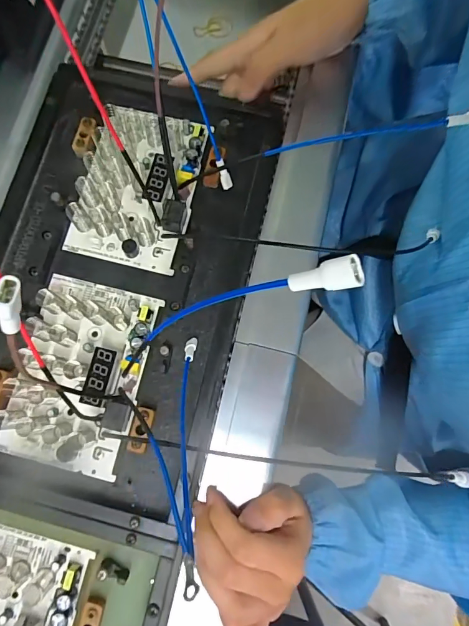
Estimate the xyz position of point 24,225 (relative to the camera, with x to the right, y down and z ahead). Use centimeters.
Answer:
(-17.2, -7.0, 29.4)

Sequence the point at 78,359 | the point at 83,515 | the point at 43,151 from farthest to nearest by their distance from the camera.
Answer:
the point at 43,151 > the point at 78,359 > the point at 83,515

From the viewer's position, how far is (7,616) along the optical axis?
0.226 meters

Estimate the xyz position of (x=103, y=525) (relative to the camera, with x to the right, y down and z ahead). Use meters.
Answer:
(-0.089, 0.144, 0.241)

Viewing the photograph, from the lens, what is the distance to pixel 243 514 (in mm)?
237

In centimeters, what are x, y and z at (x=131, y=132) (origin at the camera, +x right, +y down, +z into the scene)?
(-8.9, -15.0, 31.8)

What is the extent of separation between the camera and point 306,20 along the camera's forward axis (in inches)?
11.26

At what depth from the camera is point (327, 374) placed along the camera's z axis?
502 millimetres

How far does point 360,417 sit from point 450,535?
18.8 centimetres

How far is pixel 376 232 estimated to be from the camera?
1.446 feet

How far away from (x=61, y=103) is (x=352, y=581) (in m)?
0.443

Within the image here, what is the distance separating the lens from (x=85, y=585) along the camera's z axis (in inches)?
9.26

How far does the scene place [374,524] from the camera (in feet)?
0.955

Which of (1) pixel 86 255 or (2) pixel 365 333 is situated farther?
(2) pixel 365 333

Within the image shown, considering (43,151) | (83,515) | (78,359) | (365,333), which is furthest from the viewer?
(365,333)

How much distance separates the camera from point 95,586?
0.772 ft

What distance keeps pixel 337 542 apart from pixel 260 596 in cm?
8.3

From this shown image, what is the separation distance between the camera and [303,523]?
0.259 metres

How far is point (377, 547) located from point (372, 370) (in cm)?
22.1

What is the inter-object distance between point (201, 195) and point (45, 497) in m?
0.255

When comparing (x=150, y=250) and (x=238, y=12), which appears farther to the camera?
(x=238, y=12)

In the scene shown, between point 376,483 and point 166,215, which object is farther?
point 376,483

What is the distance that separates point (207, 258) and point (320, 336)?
0.272 meters
